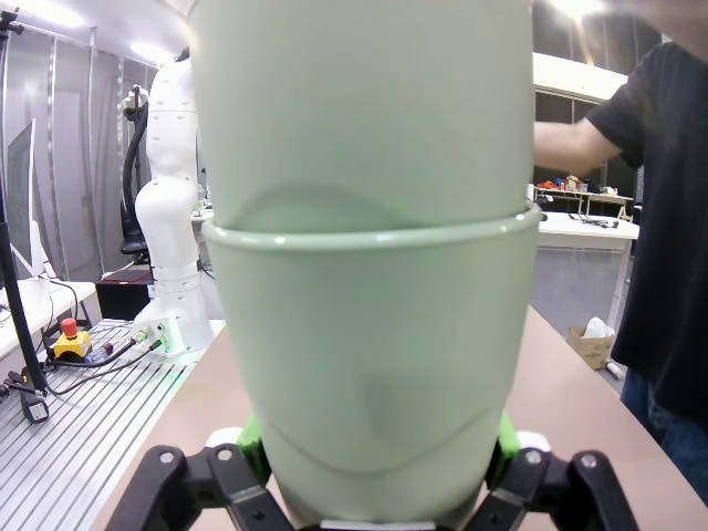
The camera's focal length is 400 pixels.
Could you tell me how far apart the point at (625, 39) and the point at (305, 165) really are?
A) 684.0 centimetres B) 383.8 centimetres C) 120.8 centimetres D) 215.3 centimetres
A) 684.0 centimetres

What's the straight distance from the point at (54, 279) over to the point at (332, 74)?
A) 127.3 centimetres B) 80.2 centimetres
A) 127.3 centimetres

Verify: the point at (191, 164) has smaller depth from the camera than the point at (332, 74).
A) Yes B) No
B) No

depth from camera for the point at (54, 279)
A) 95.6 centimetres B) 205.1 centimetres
A) 95.6 centimetres

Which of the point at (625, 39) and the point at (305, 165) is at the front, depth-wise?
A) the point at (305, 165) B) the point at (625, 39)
A) the point at (305, 165)

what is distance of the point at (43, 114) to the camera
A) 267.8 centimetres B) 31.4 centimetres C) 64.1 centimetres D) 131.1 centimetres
A) 267.8 centimetres

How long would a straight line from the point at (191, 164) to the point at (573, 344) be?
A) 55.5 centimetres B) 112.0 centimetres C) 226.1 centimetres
C) 226.1 centimetres

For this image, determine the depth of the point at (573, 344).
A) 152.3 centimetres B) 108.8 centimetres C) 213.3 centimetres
C) 213.3 centimetres

